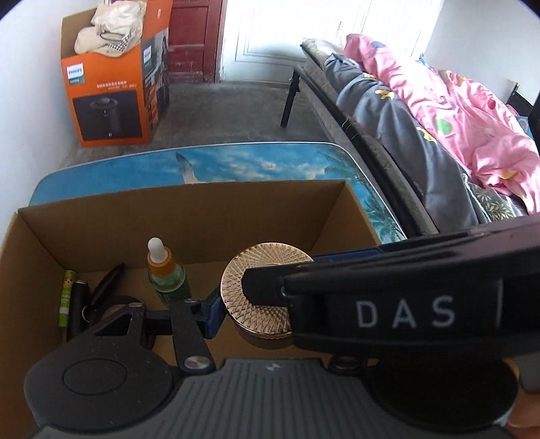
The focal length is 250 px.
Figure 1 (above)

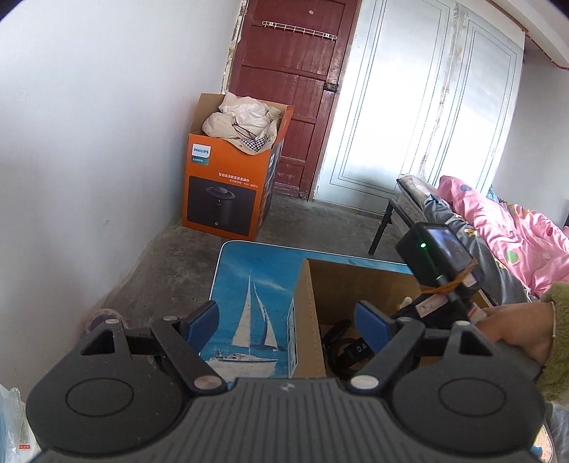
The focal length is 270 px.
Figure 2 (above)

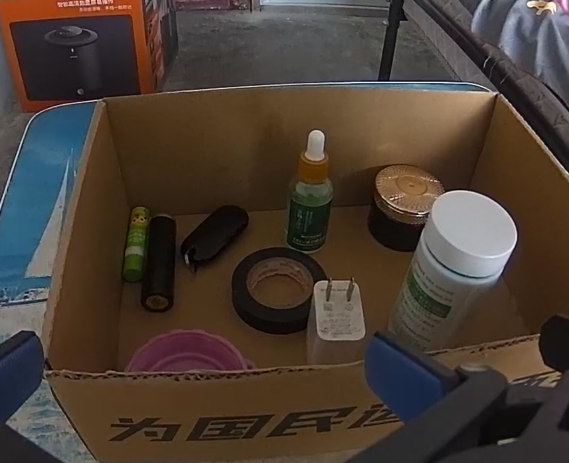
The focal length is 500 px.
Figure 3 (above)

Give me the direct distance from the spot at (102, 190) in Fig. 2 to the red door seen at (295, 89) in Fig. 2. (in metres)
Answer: Around 1.545 m
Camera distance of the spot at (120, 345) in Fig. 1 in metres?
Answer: Around 0.061 m
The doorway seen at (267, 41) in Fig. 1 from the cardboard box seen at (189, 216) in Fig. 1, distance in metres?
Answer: Around 1.843 m
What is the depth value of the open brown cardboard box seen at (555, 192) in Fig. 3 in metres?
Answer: Around 0.308 m
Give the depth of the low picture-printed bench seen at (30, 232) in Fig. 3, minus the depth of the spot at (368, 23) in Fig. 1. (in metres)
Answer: -0.972 m
